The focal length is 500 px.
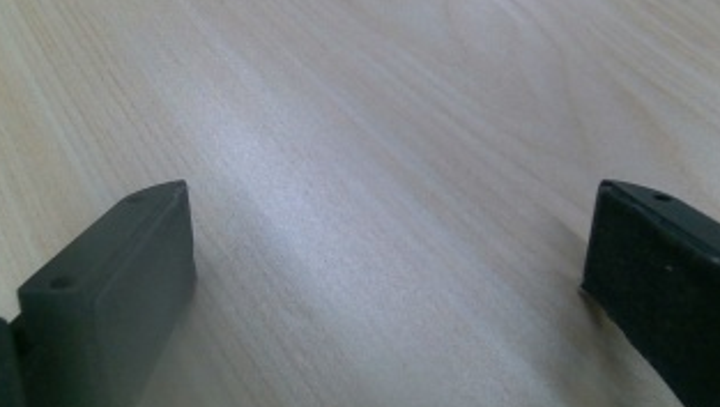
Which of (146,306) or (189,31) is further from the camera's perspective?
(189,31)

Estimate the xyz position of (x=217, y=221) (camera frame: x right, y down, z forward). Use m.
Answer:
(-0.032, 0.004, 0.111)

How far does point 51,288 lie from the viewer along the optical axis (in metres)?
0.061

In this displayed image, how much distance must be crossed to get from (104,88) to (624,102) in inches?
5.25

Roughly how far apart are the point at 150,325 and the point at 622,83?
123mm

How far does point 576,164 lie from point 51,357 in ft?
0.360

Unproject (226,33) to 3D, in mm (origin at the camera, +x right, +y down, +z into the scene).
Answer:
(-37, -47, 135)

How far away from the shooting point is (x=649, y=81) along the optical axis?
129 mm

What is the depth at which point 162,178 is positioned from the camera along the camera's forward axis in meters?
0.116

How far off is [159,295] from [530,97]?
0.322 ft

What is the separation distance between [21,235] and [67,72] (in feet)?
0.154

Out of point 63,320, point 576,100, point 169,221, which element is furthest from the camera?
point 576,100

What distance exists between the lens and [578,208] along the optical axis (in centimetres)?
11.4

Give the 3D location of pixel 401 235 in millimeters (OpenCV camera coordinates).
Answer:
(9, 7, 110)

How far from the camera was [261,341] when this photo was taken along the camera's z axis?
10.0 centimetres

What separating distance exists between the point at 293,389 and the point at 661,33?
0.434 ft

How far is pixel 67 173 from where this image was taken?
11.6cm

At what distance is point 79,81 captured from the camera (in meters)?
0.127

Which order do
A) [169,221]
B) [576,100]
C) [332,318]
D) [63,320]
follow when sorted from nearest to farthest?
1. [63,320]
2. [169,221]
3. [332,318]
4. [576,100]

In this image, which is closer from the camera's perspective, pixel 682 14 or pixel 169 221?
pixel 169 221

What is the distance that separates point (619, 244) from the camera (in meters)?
0.084

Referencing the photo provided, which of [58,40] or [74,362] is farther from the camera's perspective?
[58,40]

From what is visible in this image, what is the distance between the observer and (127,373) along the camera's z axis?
0.070m
